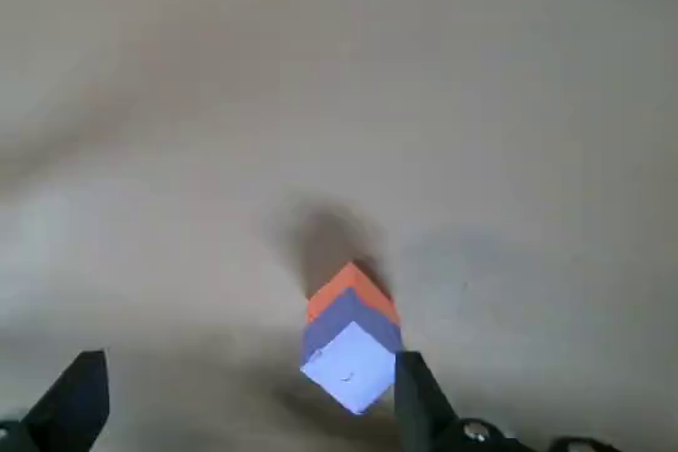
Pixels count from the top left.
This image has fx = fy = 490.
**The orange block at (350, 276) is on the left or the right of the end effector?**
That's right.

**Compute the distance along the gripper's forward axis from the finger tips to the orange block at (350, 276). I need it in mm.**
About 286 mm along the axis.

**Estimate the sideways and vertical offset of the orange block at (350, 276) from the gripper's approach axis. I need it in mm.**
Move 71 mm right and 64 mm down.

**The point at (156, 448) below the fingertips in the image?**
Yes.

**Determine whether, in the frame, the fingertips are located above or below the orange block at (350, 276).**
The fingertips appear below the orange block at (350, 276) in the frame.

